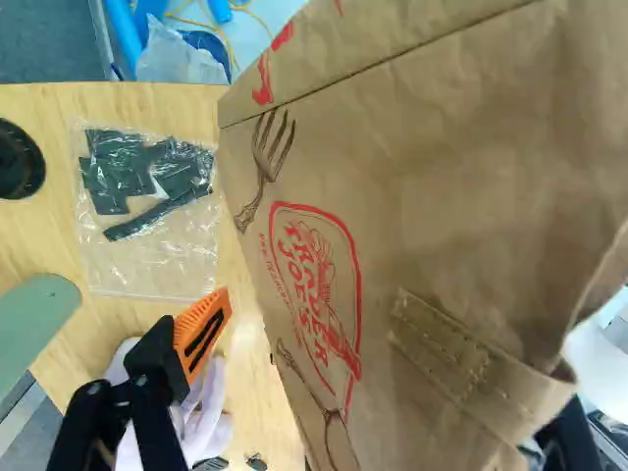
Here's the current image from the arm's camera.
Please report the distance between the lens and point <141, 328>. 37.3 cm
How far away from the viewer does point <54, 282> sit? 30.2 cm
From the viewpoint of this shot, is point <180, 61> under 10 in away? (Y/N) N
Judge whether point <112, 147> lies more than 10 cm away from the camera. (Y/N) Y
